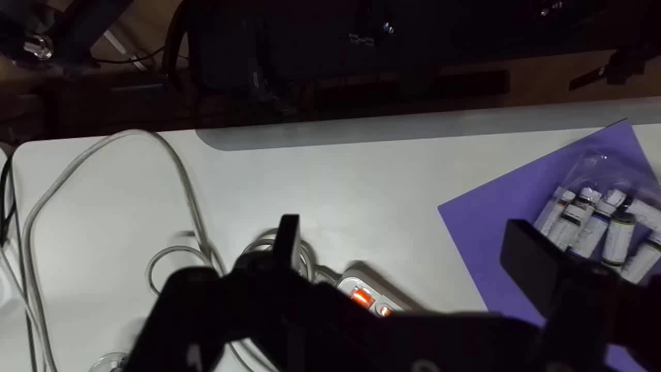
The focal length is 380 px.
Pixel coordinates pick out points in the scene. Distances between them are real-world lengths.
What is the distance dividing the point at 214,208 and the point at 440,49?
1.384 ft

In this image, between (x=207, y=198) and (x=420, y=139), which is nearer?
(x=420, y=139)

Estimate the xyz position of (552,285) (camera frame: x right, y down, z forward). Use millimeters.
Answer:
(74, 33, 127)

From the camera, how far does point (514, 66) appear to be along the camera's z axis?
1.154 m

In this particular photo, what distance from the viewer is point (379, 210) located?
0.535m

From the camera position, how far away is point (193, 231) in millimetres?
574

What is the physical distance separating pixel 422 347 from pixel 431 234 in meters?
0.471

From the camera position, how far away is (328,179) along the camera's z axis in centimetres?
54.1

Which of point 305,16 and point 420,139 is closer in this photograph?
point 420,139

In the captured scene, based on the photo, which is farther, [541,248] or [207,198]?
[207,198]

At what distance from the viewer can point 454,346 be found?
8.6cm

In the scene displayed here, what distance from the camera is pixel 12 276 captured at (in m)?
0.615

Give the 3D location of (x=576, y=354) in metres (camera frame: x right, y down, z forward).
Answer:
(0.047, 0.032, 0.073)

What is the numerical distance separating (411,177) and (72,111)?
1.461 metres

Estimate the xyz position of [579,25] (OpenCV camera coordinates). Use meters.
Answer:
(0.357, -0.235, 0.548)

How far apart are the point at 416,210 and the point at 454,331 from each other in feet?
1.468

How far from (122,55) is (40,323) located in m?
1.088

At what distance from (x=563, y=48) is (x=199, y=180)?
0.575 m

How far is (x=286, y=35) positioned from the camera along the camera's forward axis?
0.600 meters

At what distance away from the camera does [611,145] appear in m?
0.488

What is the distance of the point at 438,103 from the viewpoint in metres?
1.184

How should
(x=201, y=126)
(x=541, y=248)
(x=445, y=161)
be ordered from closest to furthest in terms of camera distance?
(x=541, y=248), (x=445, y=161), (x=201, y=126)

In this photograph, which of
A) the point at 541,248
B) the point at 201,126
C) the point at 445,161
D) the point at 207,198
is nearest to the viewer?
the point at 541,248
